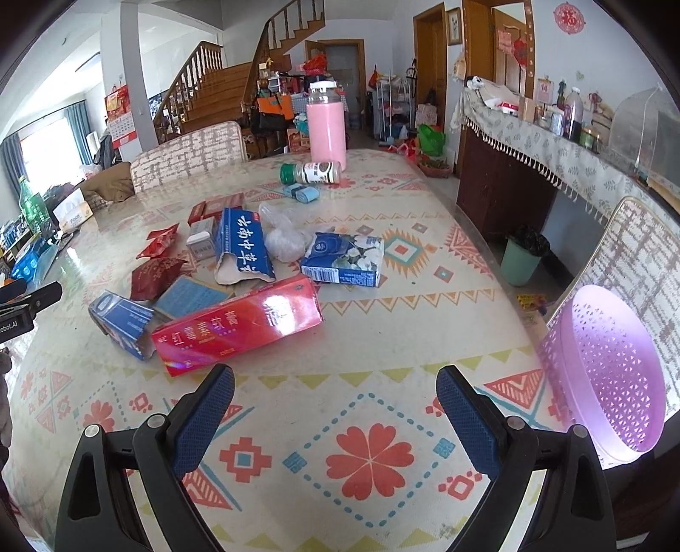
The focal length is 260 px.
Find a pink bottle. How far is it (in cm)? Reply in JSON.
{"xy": [324, 106], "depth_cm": 36.6}
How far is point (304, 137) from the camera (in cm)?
219.5
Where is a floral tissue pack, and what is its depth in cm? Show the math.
Position in the image: (348, 259)
Edges: (305, 254), (381, 262)
Apparent span = √((381 - 305)² + (262 - 254)²) = 76 px
Real span ≈ 7.3 cm
Distance = focal length · real span / apparent span = 260 · 7.3 / 76 = 25.0 cm
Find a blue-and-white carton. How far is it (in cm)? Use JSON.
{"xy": [239, 244], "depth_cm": 26.5}
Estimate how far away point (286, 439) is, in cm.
15.2
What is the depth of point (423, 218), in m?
0.33
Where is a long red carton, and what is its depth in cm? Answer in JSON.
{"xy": [256, 319], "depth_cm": 18.6}
